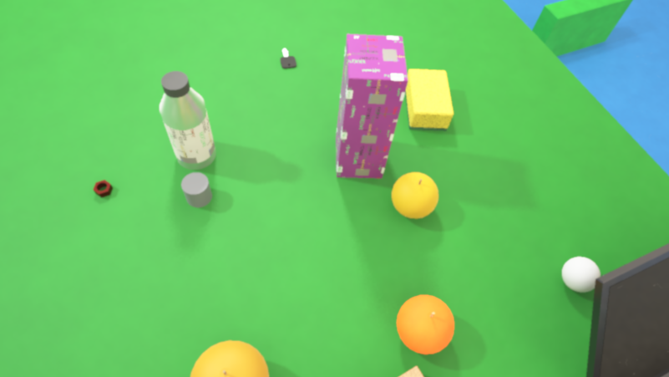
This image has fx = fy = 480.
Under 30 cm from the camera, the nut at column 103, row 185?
No
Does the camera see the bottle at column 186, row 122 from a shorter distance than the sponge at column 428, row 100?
Yes
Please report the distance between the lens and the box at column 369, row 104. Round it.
55 cm
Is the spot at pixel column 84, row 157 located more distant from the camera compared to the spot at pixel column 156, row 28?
No
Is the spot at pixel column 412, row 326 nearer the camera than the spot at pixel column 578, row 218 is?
Yes
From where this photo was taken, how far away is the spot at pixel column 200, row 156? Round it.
65 cm
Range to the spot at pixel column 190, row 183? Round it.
62 cm
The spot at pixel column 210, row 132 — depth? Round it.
64 cm
